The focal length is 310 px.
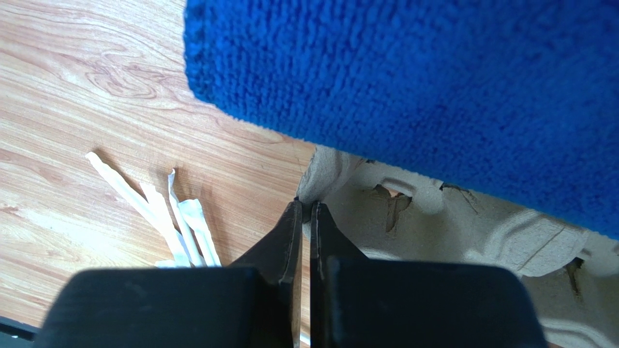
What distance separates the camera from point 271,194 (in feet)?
0.72

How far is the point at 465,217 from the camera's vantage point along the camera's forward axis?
167 millimetres

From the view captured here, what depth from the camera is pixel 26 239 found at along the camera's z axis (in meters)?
0.29

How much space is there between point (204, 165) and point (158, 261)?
123mm

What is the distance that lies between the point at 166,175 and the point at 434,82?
0.728 ft

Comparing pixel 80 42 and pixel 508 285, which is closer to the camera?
pixel 508 285

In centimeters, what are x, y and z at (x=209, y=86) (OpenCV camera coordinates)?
(-1.5, -1.4, 5.0)

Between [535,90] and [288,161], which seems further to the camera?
[288,161]

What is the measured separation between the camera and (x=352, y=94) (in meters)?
0.04

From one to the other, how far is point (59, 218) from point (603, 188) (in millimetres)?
348

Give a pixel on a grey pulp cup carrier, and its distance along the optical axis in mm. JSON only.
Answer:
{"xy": [450, 232], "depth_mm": 171}

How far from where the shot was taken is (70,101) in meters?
0.21

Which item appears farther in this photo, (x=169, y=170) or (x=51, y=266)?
(x=51, y=266)

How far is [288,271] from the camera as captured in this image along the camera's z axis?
7.1cm

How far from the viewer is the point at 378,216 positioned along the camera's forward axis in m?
0.18

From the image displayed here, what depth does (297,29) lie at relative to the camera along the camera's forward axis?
0.120 ft

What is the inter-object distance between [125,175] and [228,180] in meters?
0.08

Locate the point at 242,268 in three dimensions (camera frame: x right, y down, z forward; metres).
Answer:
(-0.007, 0.011, 0.036)
